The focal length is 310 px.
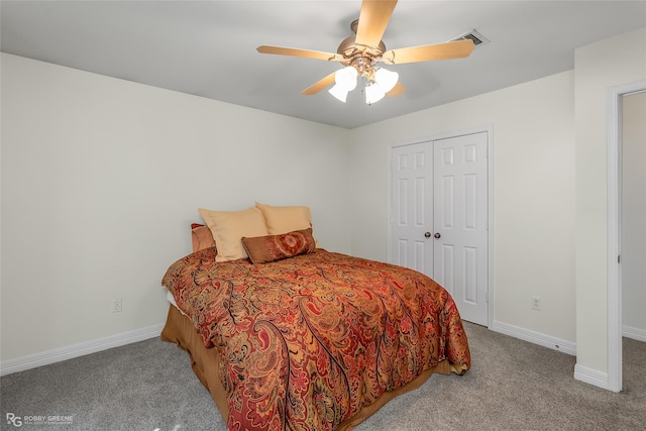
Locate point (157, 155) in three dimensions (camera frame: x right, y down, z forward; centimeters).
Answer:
(-157, -57, 294)

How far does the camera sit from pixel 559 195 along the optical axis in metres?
2.65

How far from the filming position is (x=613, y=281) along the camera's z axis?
2.03 m

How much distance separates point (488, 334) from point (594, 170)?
172cm

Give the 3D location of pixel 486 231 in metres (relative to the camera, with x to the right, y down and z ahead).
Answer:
(1.65, 0.16, 3.12)

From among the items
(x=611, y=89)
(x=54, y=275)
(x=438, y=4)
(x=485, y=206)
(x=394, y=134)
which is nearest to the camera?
(x=438, y=4)

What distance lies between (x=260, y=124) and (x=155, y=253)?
1813mm

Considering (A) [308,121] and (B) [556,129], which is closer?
(B) [556,129]

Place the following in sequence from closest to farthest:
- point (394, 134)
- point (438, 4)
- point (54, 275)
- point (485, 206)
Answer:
point (438, 4) < point (54, 275) < point (485, 206) < point (394, 134)

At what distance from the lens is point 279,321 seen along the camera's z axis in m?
1.52

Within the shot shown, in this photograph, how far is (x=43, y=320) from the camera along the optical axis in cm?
241

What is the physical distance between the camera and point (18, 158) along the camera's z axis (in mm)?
2311

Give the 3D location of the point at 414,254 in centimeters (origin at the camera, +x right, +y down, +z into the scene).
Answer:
(112, 48, 378)

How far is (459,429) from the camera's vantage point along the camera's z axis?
168 centimetres

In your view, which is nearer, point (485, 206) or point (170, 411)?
point (170, 411)

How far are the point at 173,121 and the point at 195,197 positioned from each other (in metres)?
0.76

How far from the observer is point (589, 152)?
2105 mm

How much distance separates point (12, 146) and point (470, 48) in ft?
10.3

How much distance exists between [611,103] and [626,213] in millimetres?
1564

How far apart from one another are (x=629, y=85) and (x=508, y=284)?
5.97 ft

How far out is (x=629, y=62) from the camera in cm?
198

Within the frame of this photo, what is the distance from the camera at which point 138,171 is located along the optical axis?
2834mm

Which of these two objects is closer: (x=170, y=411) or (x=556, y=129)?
(x=170, y=411)
